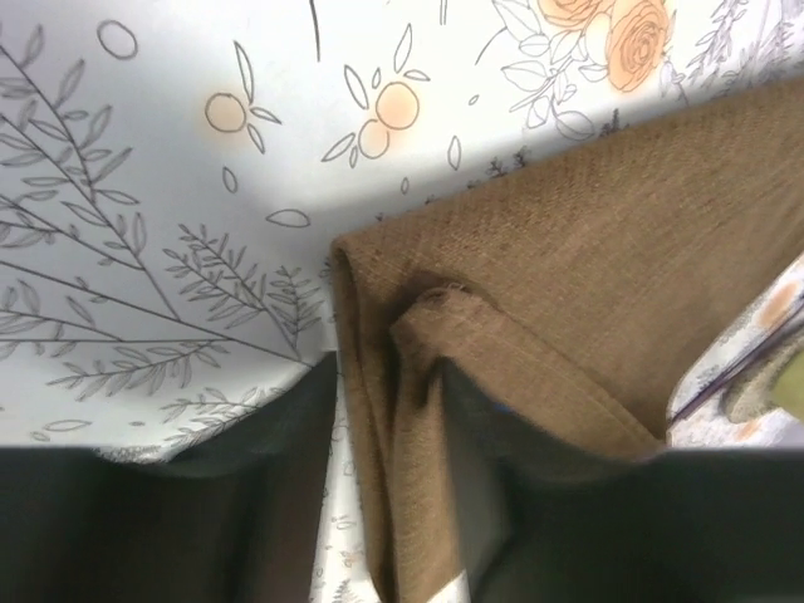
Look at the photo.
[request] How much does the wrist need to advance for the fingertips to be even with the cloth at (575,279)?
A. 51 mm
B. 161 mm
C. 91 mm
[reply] A. 51 mm
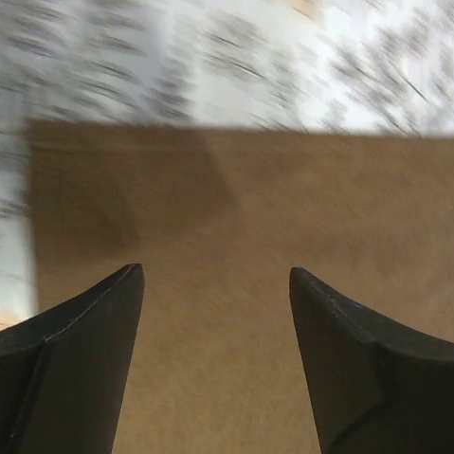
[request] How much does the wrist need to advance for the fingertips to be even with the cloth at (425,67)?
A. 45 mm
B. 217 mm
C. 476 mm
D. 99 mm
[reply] D. 99 mm
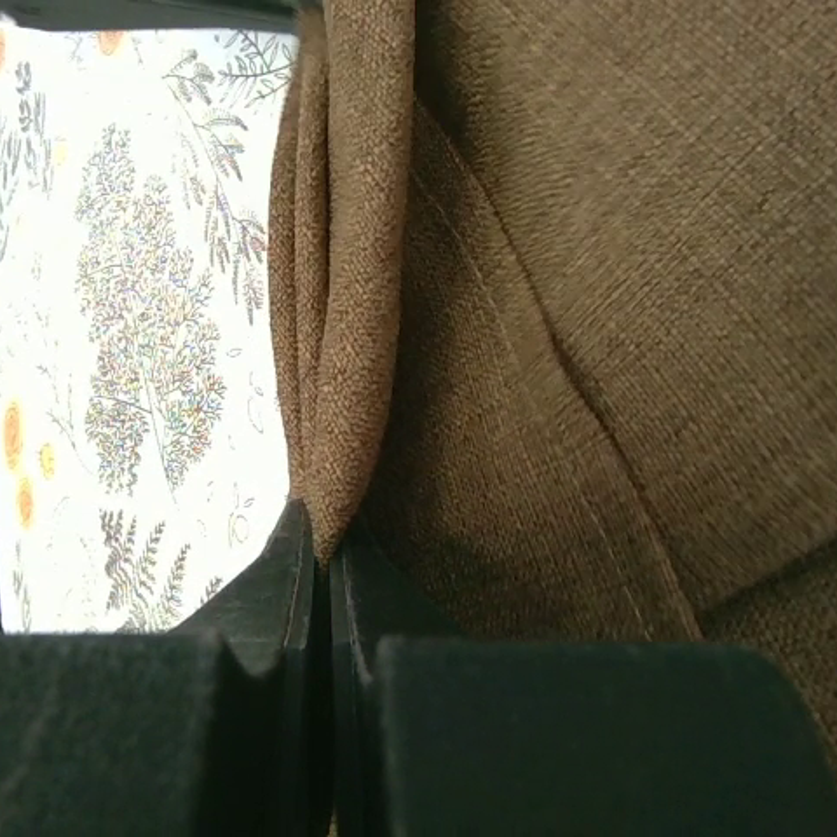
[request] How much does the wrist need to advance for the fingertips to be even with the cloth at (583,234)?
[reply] 11 mm
